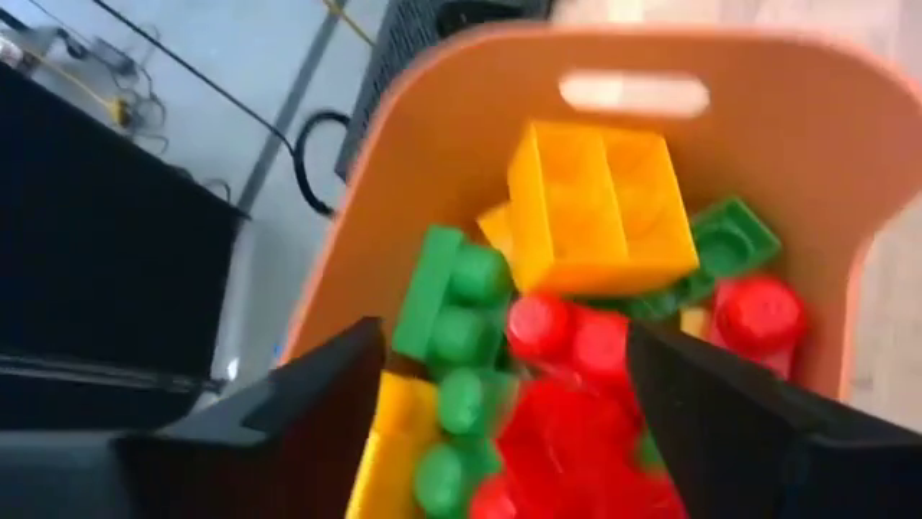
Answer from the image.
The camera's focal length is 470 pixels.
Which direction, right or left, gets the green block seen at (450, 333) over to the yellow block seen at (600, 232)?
Right.

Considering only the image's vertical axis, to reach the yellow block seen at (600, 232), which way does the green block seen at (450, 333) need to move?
Up.

